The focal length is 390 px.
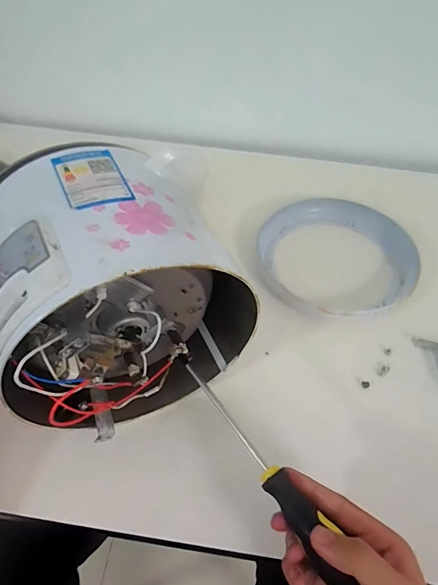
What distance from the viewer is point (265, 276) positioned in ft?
1.60

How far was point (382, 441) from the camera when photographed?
0.39 metres

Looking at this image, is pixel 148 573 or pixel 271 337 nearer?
pixel 271 337

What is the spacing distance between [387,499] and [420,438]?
0.249ft

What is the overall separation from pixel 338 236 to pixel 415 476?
31.7cm

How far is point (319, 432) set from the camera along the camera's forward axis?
0.39 m

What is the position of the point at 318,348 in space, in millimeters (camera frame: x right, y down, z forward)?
(115, 65, 445)

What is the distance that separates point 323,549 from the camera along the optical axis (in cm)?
24.1

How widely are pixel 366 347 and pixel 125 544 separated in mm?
807

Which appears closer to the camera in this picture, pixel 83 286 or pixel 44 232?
pixel 83 286

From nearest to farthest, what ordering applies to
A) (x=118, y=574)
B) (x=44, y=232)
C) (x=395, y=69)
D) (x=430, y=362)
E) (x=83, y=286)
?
(x=83, y=286) < (x=44, y=232) < (x=430, y=362) < (x=395, y=69) < (x=118, y=574)

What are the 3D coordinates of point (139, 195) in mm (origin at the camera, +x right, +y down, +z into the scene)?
(-58, -70, 291)

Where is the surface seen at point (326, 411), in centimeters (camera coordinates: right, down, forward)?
(11.4, 12.6, 40.5)

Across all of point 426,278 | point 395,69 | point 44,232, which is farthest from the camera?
point 395,69

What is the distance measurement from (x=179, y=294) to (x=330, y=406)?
8.15 inches

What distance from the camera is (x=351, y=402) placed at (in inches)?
16.02

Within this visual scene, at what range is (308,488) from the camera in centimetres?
28.5

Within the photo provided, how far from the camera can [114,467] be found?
1.202 feet

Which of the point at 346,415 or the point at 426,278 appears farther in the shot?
the point at 426,278

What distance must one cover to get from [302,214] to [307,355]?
0.22 meters

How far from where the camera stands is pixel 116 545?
35.48 inches

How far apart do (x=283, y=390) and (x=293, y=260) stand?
0.20 meters

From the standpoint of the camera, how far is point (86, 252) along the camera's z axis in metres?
0.24
